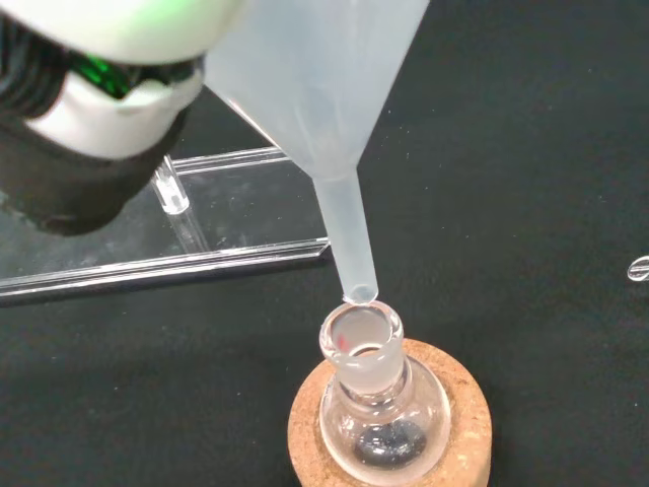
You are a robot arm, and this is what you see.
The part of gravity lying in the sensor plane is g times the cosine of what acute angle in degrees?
around 45 deg
